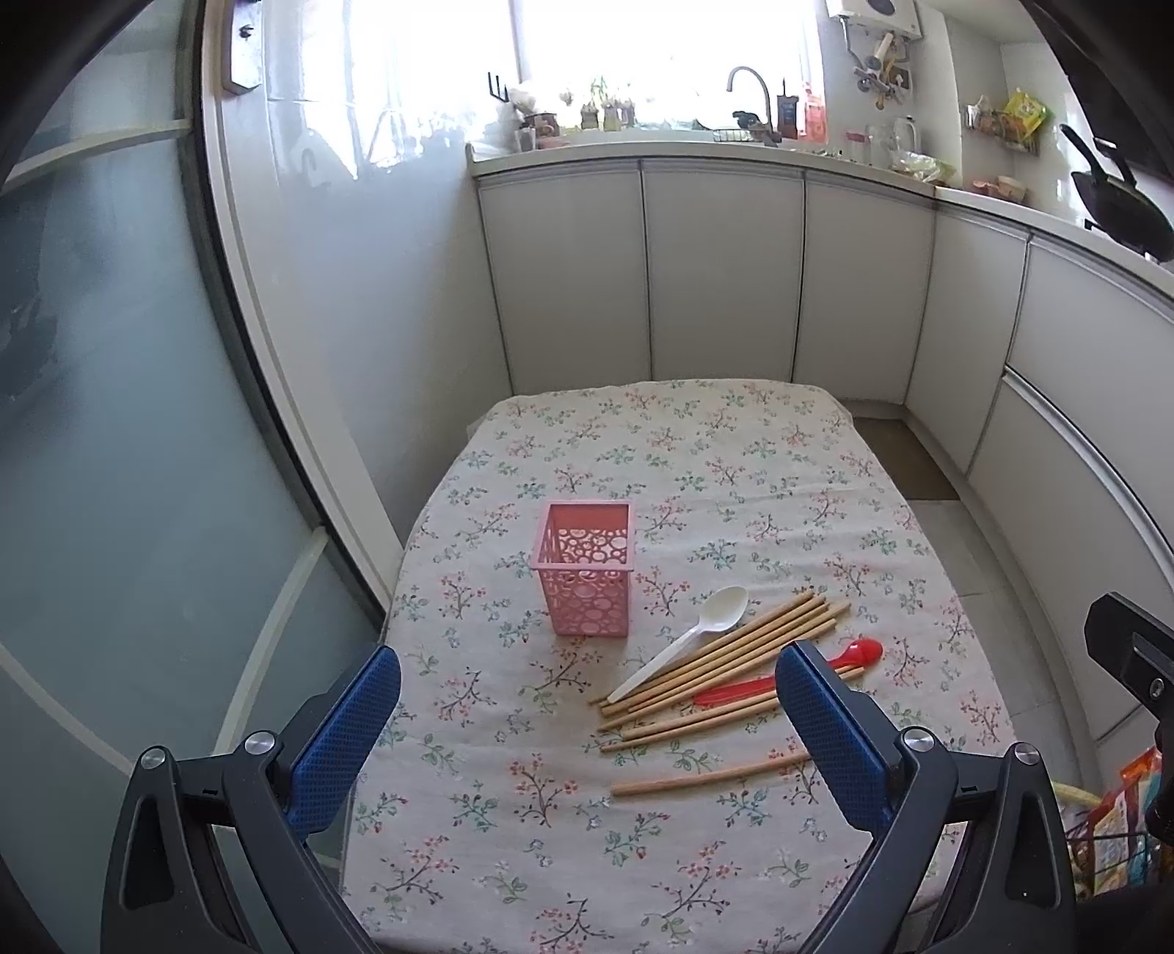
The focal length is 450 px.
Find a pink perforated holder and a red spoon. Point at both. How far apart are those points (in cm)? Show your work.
Pink perforated holder: at (585, 548), depth ~ 42.0 cm
Red spoon: at (866, 650), depth ~ 35.1 cm
Gap across the image ~ 27.7 cm
Depth gap = 42.0 - 35.1 = 6.9 cm
Distance = sqrt(gap across the image**2 + depth gap**2) = sqrt(27.7**2 + 6.9**2) = 28.5 cm
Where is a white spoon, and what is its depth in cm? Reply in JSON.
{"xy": [723, 607], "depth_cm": 40.4}
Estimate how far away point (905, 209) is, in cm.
75.6
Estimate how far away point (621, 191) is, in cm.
87.7
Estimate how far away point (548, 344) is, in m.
1.176
